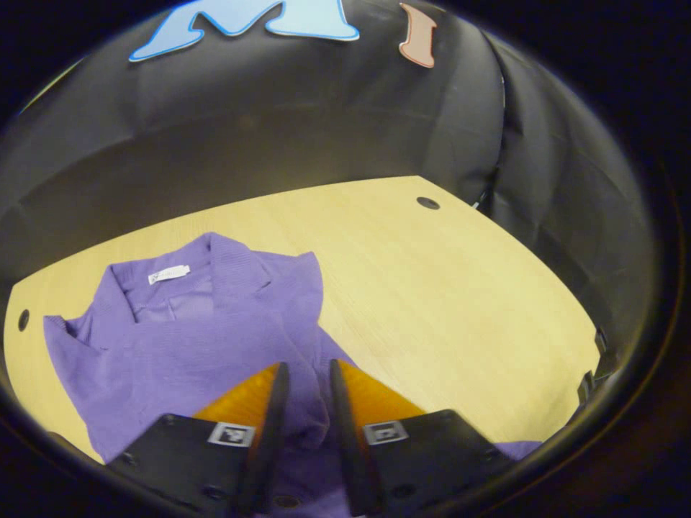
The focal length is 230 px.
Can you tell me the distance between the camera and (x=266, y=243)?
294 mm

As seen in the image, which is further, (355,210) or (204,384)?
(355,210)

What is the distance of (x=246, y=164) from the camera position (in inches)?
13.50

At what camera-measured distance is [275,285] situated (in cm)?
23.3

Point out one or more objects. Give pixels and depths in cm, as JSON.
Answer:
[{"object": "pale wooden tabletop", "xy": [458, 288], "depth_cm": 28.2}]

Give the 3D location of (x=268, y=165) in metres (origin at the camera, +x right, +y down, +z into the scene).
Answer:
(-0.133, -0.195, 0.368)

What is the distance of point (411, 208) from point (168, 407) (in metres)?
0.483

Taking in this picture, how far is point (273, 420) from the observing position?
70mm

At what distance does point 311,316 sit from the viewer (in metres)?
0.213

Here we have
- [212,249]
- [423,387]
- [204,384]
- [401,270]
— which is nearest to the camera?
[204,384]

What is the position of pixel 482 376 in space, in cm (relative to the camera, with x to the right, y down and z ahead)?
(15.5, 13.8, 18.5)

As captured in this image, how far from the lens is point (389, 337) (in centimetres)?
21.2

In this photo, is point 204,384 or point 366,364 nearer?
point 204,384

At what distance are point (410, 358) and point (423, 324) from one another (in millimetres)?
48

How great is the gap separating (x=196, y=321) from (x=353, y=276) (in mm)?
181

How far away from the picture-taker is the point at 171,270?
0.218 metres

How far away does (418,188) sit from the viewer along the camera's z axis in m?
0.518

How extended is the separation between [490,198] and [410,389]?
27.88 inches
